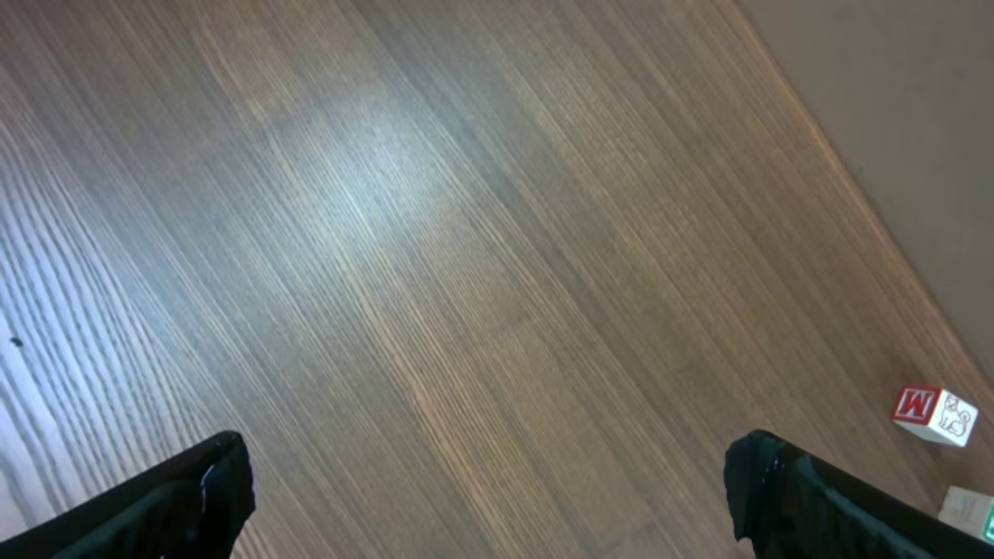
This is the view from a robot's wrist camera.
(1) The gripper must shift which way to line up with the cube at <934, 412>, left or right? Tell me briefly.
Solution: Right.
(2) After a 40 centimetres push forward along its pointing axis, is the end effector still shy of the cube at <934, 412>? Write 1 for yes and 0 for no.
Solution: 0
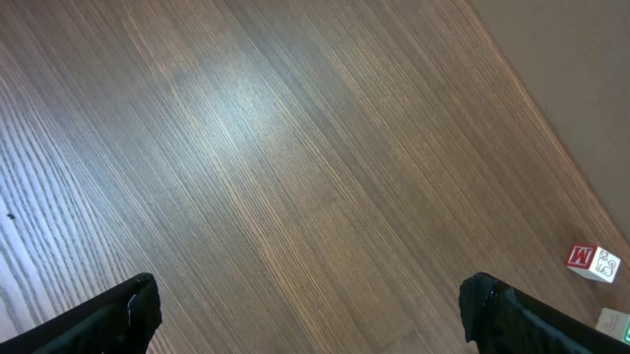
(3) The gripper must shift which way to line up with the cube at <592, 261>, left or right? Tell me briefly.
Solution: Right.
(4) After a 50 centimetres push forward along its pointing axis, is the end effector still shy of the cube at <592, 261>? Write 1 for yes and 0 for no.
Solution: 0
